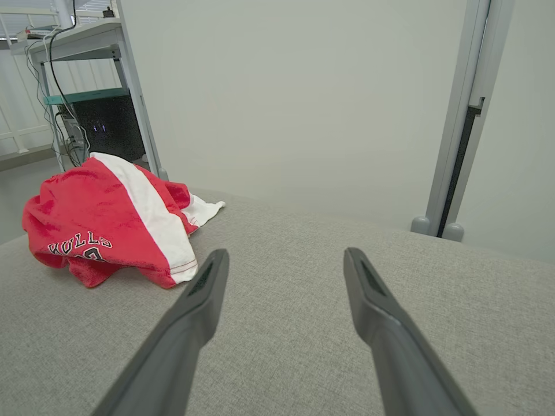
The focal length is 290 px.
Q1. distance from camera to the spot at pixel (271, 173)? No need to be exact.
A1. 87cm.

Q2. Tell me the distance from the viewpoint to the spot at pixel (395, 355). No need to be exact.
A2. 7cm.

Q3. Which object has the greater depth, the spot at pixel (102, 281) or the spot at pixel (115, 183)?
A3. The spot at pixel (115, 183).

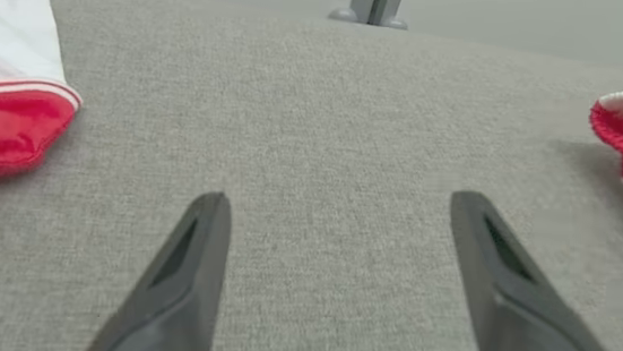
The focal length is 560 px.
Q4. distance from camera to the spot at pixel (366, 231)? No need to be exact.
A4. 21cm.

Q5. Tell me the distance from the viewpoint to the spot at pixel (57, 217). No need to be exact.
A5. 19cm.

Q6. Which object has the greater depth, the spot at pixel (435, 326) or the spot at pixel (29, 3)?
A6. The spot at pixel (29, 3).

